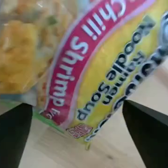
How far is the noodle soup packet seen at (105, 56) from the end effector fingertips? 1.9 inches
